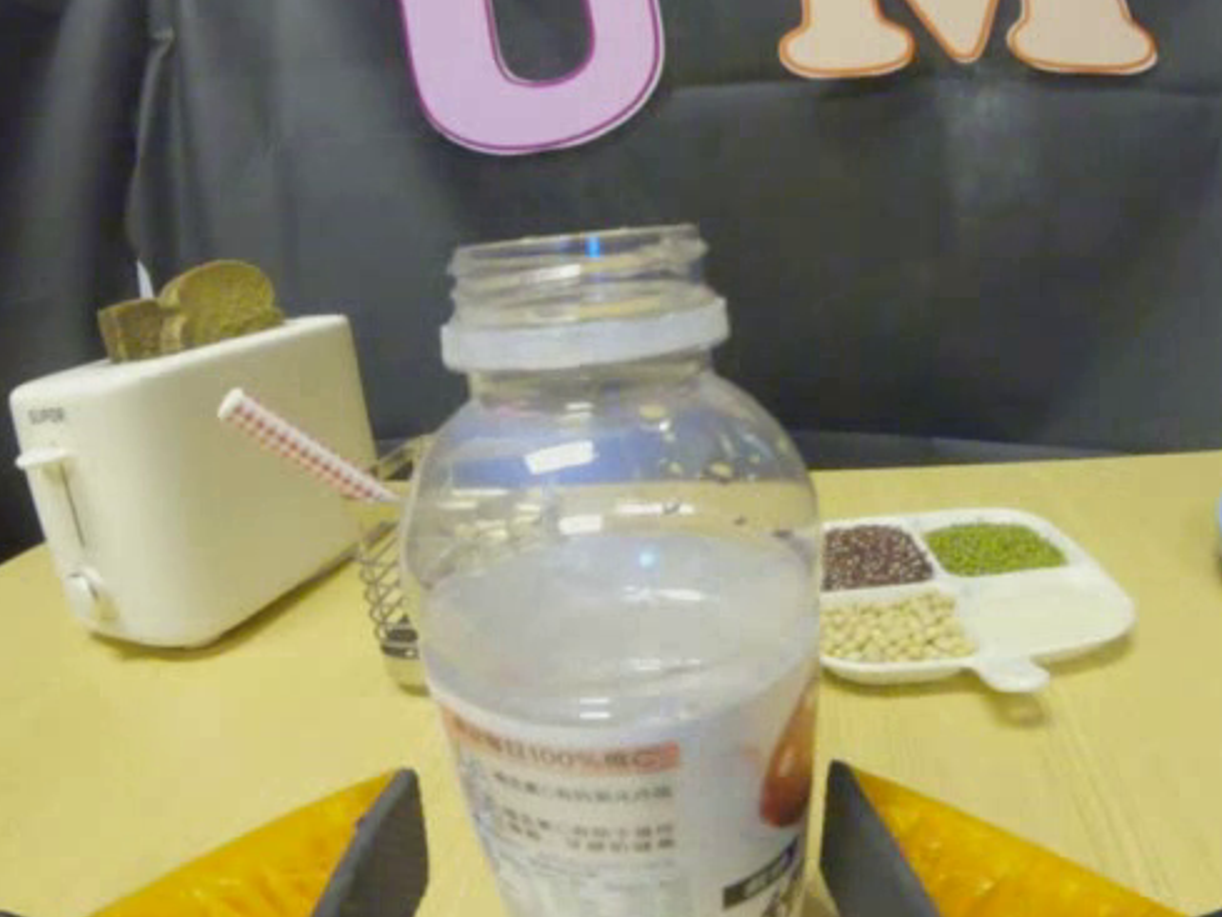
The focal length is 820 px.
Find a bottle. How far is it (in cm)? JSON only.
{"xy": [613, 508], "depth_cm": 9.9}
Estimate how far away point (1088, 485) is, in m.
0.436
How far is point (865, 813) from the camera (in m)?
0.120
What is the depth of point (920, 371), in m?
0.665
